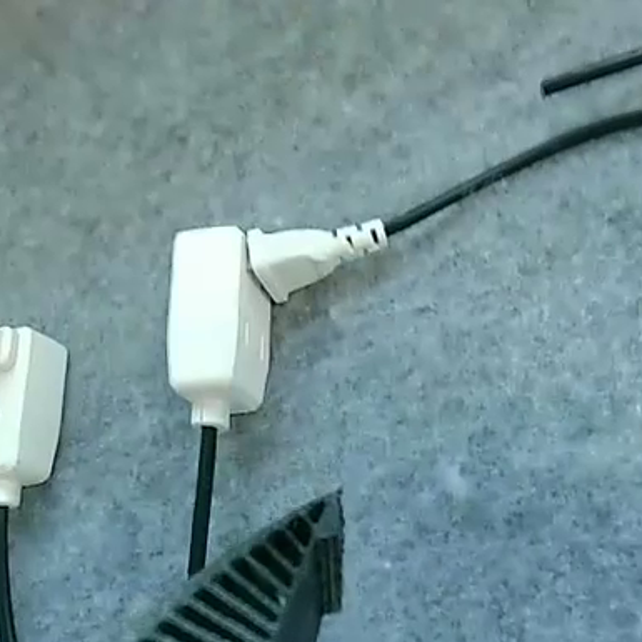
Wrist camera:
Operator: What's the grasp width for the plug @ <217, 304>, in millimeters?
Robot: 30
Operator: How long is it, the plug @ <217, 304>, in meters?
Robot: 0.056
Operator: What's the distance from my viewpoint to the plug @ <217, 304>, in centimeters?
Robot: 20.3
